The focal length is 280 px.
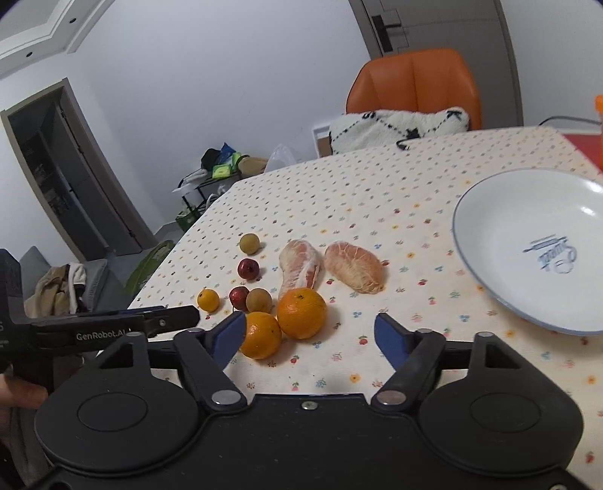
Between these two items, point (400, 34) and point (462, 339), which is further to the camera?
point (400, 34)

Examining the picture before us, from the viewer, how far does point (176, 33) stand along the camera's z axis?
4.468 ft

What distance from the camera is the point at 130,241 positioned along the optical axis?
101.28 inches

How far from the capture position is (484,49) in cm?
105.1

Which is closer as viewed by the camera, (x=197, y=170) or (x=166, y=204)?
(x=197, y=170)

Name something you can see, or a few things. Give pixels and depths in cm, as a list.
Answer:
- smaller orange (260,335): 20.8 cm

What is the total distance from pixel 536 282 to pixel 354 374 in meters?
0.161

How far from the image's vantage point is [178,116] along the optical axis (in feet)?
5.916

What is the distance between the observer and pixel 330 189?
425 millimetres

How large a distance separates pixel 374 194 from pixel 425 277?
0.566 feet

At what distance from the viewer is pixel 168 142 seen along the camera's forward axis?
1.972 m

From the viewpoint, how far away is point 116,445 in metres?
0.033

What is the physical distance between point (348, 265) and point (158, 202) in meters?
2.687

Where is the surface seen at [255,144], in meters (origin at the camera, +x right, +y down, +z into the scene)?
(-0.378, -0.726, 1.840)

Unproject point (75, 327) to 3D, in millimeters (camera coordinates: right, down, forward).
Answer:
(-142, 47, 122)

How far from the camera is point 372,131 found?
79.3 cm

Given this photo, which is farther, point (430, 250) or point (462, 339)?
point (430, 250)

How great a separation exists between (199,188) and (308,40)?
56.43 inches
